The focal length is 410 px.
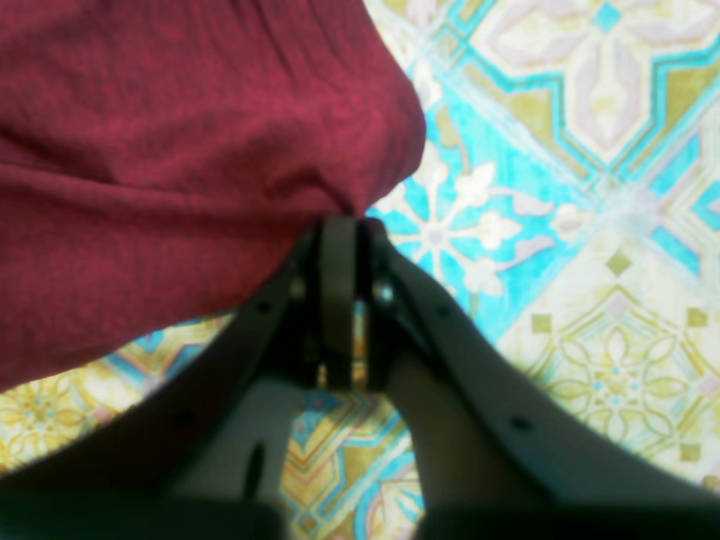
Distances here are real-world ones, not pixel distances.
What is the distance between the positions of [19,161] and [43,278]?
0.139ft

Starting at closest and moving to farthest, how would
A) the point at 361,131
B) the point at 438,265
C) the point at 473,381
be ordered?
the point at 473,381 < the point at 361,131 < the point at 438,265

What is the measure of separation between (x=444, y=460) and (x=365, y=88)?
10.7 centimetres

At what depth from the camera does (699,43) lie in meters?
0.136

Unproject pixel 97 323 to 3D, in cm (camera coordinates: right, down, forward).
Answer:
(-9.6, 2.0, 14.6)

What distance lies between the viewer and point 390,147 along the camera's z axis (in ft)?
0.420

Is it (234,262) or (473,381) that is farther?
(234,262)

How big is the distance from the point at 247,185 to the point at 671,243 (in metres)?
0.148

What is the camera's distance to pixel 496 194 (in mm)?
149

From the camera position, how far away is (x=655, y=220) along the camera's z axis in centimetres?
14.5

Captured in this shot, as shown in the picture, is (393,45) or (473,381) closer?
(473,381)

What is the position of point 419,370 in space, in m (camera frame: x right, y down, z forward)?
(0.011, 0.019, 0.079)

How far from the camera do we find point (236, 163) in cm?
13.4

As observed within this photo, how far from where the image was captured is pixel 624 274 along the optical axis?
0.490 ft

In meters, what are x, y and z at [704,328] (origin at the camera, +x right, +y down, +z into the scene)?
(0.123, 0.021, 0.149)

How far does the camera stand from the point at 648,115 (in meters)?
0.140

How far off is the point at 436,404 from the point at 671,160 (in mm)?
130

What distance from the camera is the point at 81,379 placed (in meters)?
0.175

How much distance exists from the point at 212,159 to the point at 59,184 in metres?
0.056

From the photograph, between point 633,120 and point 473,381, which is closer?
point 473,381

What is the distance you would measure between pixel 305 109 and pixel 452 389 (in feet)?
0.327

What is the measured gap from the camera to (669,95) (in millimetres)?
139

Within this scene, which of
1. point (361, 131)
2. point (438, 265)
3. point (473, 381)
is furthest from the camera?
point (438, 265)
